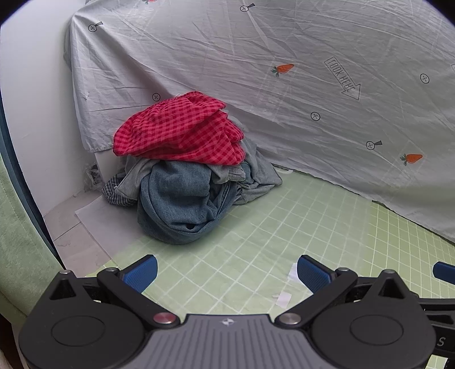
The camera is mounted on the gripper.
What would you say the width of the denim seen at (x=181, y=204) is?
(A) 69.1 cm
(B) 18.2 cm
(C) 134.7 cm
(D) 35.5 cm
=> (B) 18.2 cm
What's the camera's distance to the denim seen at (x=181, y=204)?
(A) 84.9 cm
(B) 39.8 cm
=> (B) 39.8 cm
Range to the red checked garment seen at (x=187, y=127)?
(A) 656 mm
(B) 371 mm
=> (B) 371 mm
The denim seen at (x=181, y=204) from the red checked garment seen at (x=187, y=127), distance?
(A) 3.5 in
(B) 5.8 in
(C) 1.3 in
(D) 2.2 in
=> (B) 5.8 in
